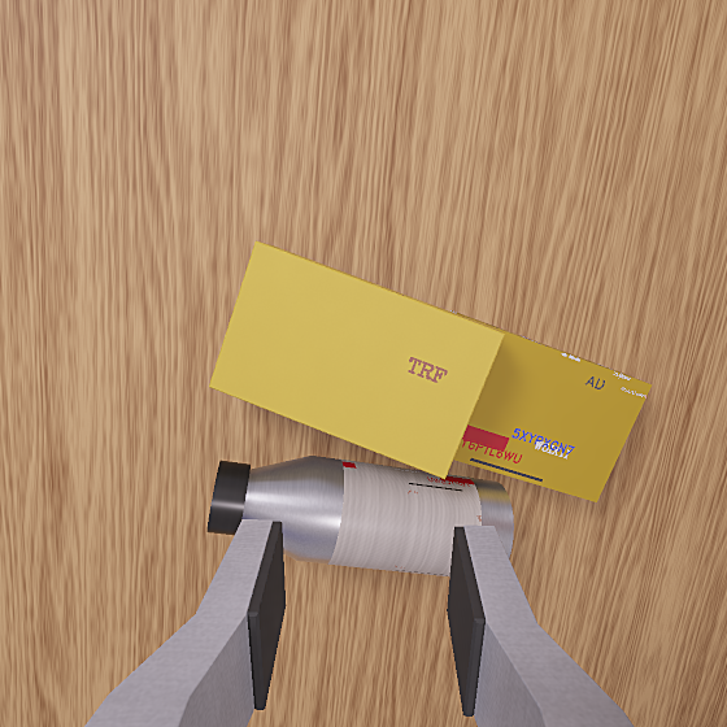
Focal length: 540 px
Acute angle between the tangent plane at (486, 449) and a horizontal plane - 0°
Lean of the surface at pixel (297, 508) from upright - 58°
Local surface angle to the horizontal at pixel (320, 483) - 54°
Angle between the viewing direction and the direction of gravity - 16°
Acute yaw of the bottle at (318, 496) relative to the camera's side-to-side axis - 12°
